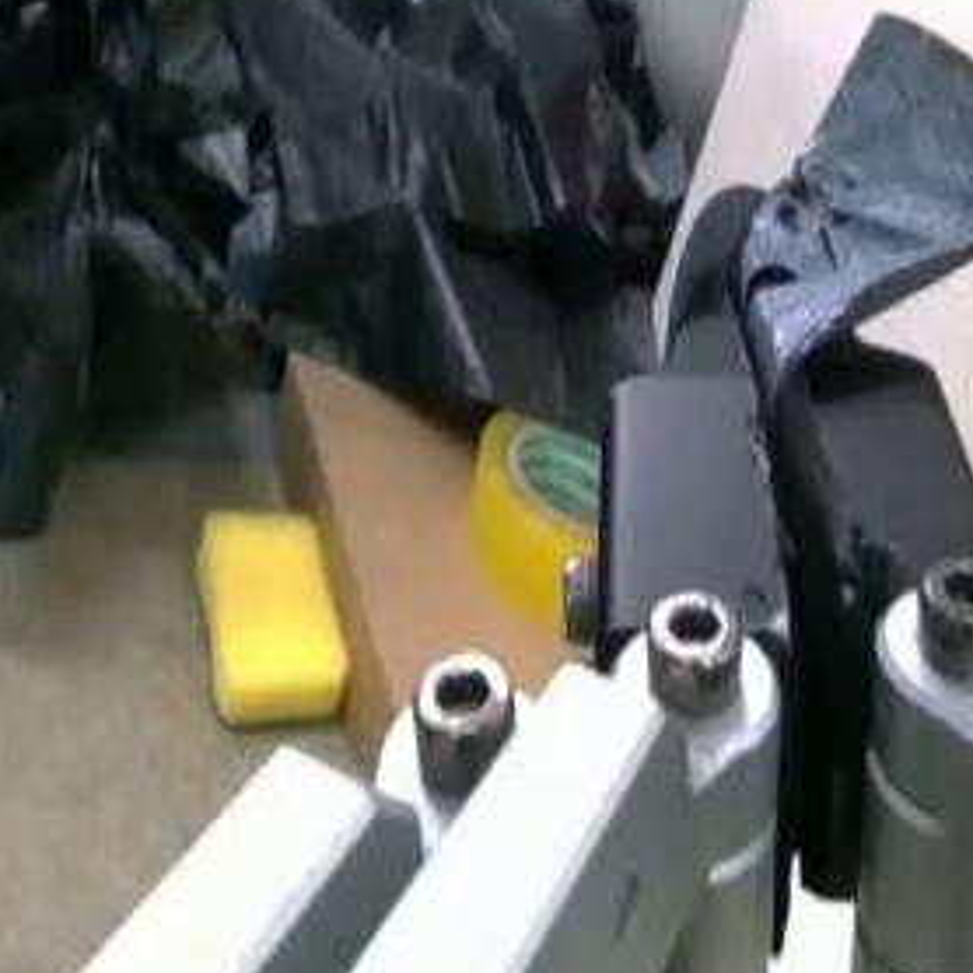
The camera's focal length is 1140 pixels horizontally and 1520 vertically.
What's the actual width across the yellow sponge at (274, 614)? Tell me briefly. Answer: Close to 0.07 meters.
